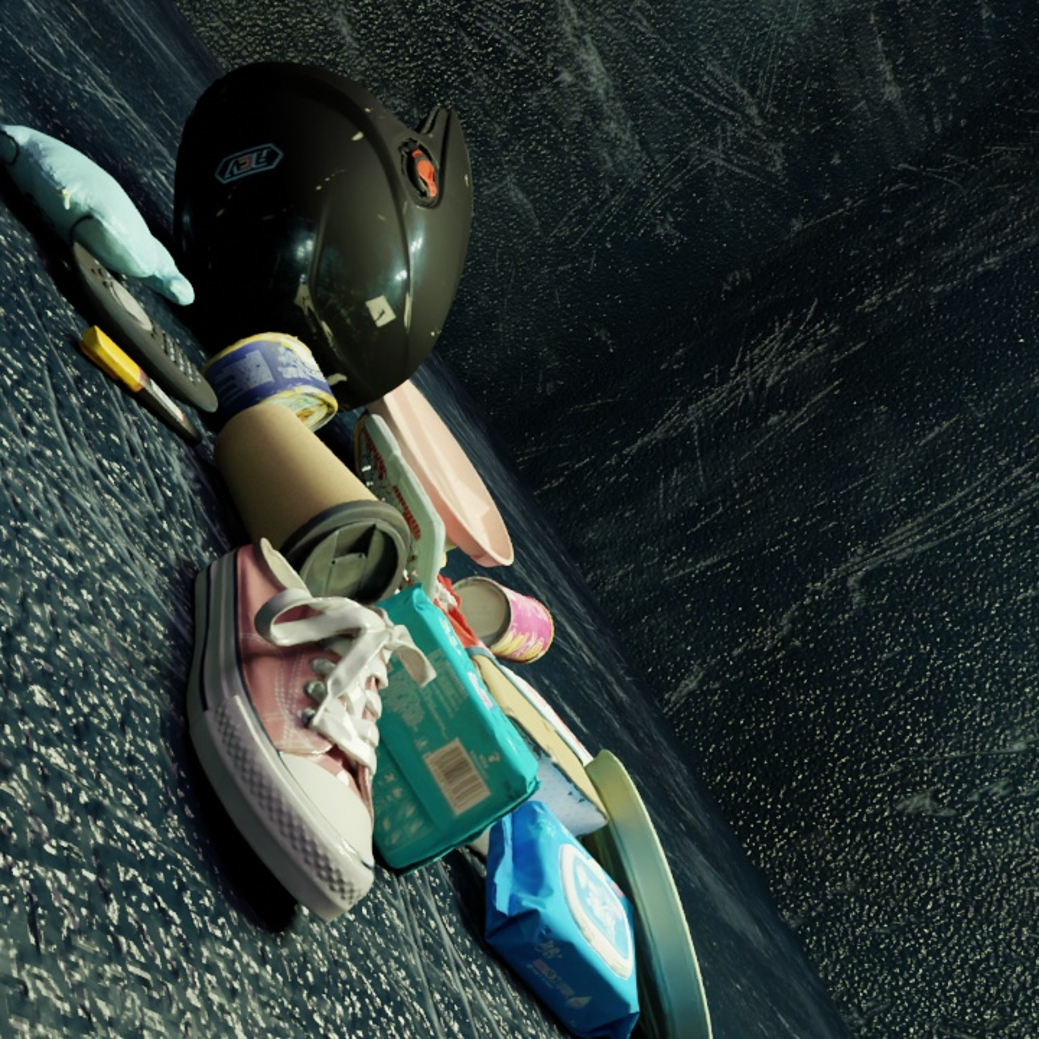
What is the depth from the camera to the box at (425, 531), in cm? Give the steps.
Opposite edges: (362, 415), (475, 647)
Actual size parallel to the image plane ≈ 21.0 cm
Size in the image = √((475 - 362)² + (647 - 415)²) = 258 px
Focal length ≈ 1320 px
Depth = focal length · actual size / size in the image = 1320 · 21.0 / 258 = 107.4 cm
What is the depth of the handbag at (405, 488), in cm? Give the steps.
Opposite edges: (359, 418), (439, 574)
Actual size parallel to the image plane ≈ 17.8 cm
Size in the image = √((439 - 359)² + (574 - 418)²) = 175 px
Depth = focal length · actual size / size in the image = 1320 · 17.8 / 175 = 134.3 cm
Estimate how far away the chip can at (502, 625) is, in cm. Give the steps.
Opposite edges: (451, 586), (554, 633)
Actual size parallel to the image plane ≈ 11.0 cm
Size in the image = √((554 - 451)² + (633 - 586)²) = 113 px
Depth = focal length · actual size / size in the image = 1320 · 11.0 / 113 = 128.5 cm
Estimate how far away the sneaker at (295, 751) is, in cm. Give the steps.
Opposite edges: (295, 570), (295, 899)
Actual size parallel to the image plane ≈ 15.2 cm
Size in the image = 899 - 570 = 329 px
Depth = focal length · actual size / size in the image = 1320 · 15.2 / 329 = 61.0 cm
